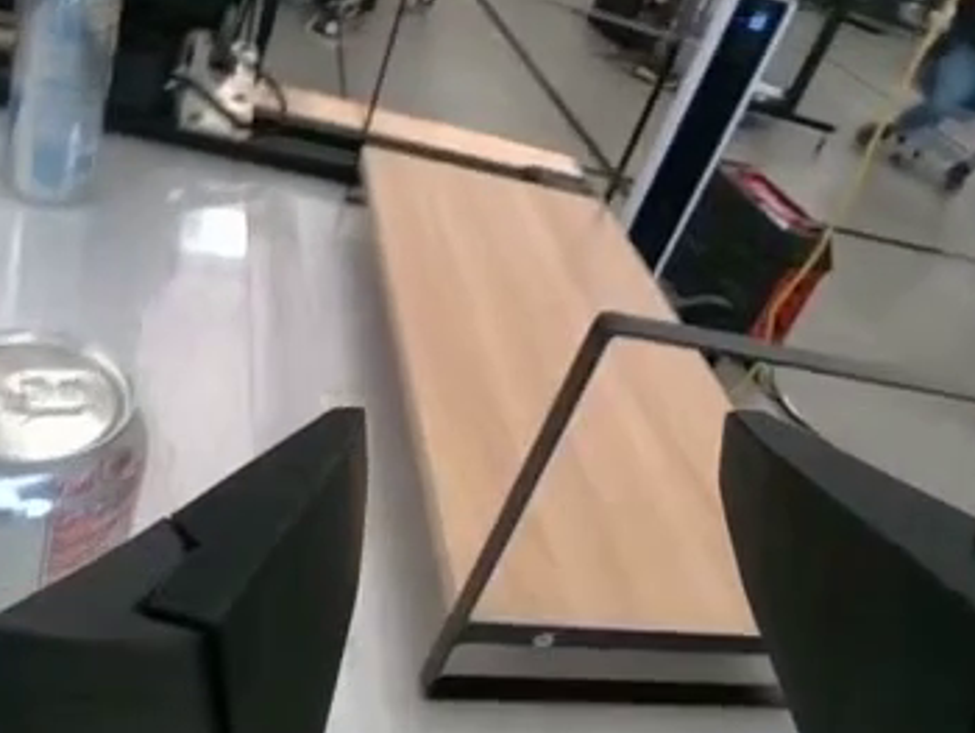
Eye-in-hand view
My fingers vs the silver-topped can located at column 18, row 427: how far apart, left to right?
127 mm left, approximately.
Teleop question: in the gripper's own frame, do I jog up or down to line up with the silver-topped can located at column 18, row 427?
Move down.
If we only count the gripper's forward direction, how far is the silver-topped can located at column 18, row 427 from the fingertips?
Around 110 mm forward.
